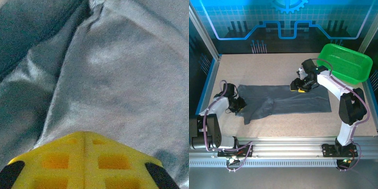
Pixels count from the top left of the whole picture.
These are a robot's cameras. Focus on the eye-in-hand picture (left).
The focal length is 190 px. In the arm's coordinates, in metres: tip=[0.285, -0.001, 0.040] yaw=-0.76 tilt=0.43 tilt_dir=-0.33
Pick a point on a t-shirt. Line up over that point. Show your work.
T-shirt: at (145, 78)
Where the gripper would land: (66, 114)
Offset right in the picture ≈ 0.058 m
Offset up in the picture ≈ 0.017 m
Picture right, in the arm's axes = (cos(yaw), sin(yaw)) = (cos(-0.76), sin(-0.76)) = (0.725, -0.689)
Picture up, in the arm's axes = (-sin(yaw), cos(yaw)) = (0.689, 0.725)
Move = offset right × picture right + offset up × picture up = 0.058 × (0.725, -0.689) + 0.017 × (0.689, 0.725) = (0.054, -0.028) m
New position = tip + move = (0.285, -0.001) + (0.054, -0.028) = (0.339, -0.029) m
Length of the move = √(0.054² + (-0.028)²) = 0.061 m
Lined up before the move (within 0.02 m)? 0.061 ≥ 0.02, so no
